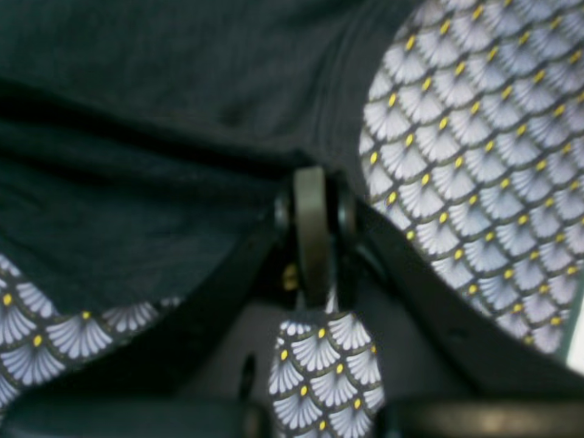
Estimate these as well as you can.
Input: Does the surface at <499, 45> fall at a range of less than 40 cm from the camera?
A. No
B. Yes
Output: B
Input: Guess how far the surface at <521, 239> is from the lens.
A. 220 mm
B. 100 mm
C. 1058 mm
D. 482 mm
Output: A
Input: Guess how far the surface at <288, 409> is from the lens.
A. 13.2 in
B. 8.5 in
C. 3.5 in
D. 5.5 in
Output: B
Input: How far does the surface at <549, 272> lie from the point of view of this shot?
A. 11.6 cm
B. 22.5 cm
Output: B
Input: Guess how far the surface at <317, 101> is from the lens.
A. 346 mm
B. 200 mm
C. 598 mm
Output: B
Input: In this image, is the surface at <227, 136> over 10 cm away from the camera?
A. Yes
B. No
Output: A
